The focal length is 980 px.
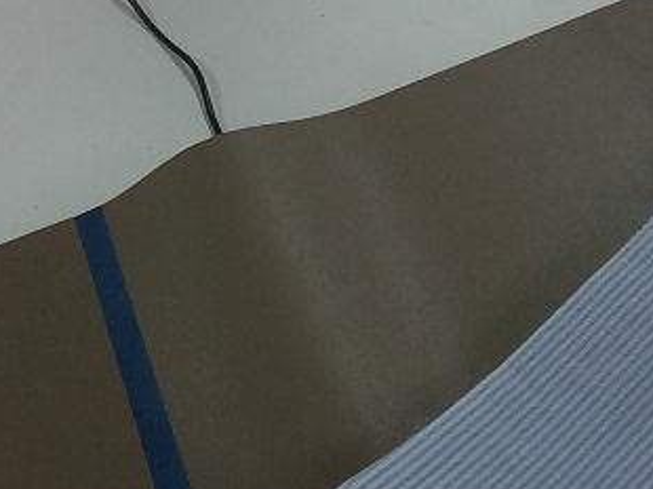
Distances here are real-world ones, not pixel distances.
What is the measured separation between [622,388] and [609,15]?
161 mm

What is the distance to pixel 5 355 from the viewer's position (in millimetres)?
323

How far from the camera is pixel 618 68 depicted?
0.349 m

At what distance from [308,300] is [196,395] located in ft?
0.150

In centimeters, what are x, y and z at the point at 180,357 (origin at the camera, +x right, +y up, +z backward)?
(-4.6, -3.6, -31.2)

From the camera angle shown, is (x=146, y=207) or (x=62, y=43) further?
(x=62, y=43)

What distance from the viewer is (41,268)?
1.114ft

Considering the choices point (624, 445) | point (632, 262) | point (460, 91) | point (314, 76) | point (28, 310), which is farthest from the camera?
point (314, 76)

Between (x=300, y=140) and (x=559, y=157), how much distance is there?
9.1 cm

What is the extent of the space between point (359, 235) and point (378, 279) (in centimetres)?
1.8

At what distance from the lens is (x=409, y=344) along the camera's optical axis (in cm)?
30.3

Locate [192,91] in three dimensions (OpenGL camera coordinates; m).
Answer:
(-0.070, 0.081, -0.524)

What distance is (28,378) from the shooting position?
0.317 metres

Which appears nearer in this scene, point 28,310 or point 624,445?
point 624,445

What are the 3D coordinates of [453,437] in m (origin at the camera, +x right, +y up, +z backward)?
(0.034, -0.051, -0.257)

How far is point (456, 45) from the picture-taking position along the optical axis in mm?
515

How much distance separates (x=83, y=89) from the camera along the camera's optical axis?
0.536 m

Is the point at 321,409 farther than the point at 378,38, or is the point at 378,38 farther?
the point at 378,38

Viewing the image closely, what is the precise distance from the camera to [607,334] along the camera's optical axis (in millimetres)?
272

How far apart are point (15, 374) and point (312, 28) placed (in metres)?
0.285

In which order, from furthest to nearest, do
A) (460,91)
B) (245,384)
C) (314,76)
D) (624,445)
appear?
(314,76)
(460,91)
(245,384)
(624,445)

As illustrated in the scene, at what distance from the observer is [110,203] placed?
349 millimetres

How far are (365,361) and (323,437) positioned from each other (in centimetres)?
2.7
